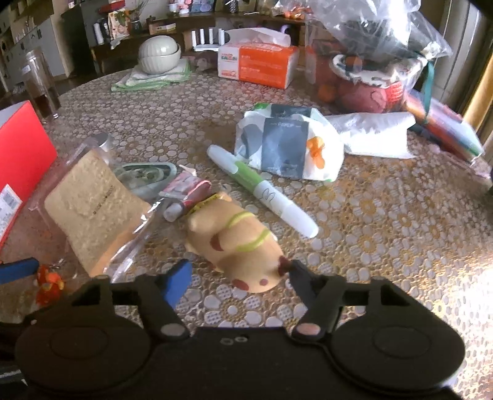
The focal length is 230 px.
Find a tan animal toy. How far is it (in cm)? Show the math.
Position in the image: (225, 234)
Endpoints: (192, 211), (280, 277)
Size in the image = √((280 - 192)² + (277 - 211)²) = 110 px
Real size ≈ 7.4 cm
Distance from the camera = focal length · real size / size in the image = 230 · 7.4 / 110 = 15.5 cm
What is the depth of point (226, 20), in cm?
133.8
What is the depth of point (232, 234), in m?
0.15
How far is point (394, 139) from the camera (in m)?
0.27
